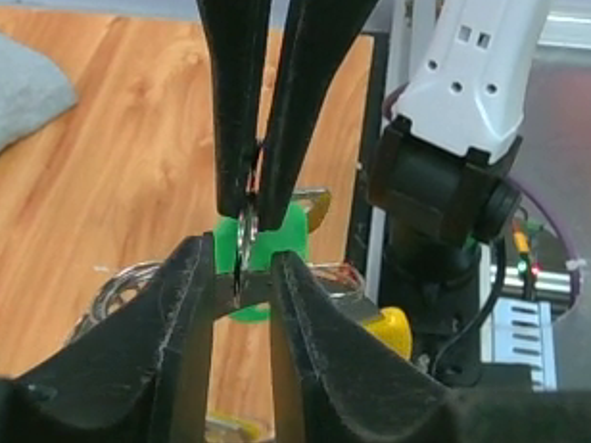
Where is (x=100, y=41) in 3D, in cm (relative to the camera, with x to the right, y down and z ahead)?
(-19.1, -17.6, 71.2)

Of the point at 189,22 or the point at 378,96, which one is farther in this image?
the point at 189,22

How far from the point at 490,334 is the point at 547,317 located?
43mm

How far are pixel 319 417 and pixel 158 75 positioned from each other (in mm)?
646

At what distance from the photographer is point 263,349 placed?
0.523 m

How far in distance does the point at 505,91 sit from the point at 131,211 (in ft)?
1.026

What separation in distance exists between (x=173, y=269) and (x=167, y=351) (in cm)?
3.6

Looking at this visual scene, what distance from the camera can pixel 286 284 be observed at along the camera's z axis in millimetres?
117

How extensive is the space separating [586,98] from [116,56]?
1.410 ft

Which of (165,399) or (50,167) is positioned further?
(50,167)

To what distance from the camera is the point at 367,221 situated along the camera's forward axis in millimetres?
590

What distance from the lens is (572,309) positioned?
0.545 meters

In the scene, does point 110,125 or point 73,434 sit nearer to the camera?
point 73,434

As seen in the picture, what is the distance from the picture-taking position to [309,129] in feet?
0.436

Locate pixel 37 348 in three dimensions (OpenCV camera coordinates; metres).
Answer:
(-0.181, 0.089, 0.521)

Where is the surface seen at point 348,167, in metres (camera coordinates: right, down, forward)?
(0.042, -0.045, 0.621)

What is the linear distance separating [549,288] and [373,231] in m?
0.132

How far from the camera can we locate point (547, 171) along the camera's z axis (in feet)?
2.033

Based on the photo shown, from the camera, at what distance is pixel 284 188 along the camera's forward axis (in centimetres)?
14.4

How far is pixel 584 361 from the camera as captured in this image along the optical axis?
52.1cm

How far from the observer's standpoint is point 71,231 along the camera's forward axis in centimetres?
58.0

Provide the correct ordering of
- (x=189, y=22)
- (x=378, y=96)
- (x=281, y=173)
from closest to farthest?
1. (x=281, y=173)
2. (x=378, y=96)
3. (x=189, y=22)

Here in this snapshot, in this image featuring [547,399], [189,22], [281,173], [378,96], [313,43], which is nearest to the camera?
[547,399]
